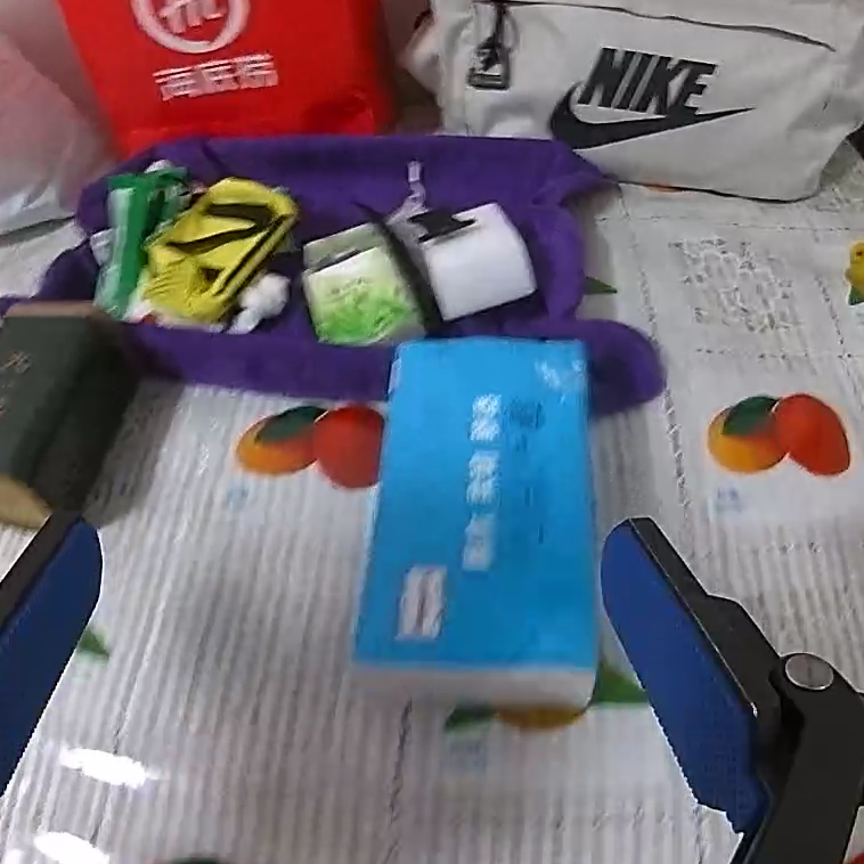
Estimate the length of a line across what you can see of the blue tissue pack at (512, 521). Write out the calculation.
Real size ≈ 8.5 cm
Edge pixels: (374, 518), (594, 524)
Apparent size = √((594 - 374)² + (524 - 518)²) = 220 px
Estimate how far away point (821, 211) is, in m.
0.43
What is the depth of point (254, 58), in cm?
48.7
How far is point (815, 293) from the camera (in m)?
0.37
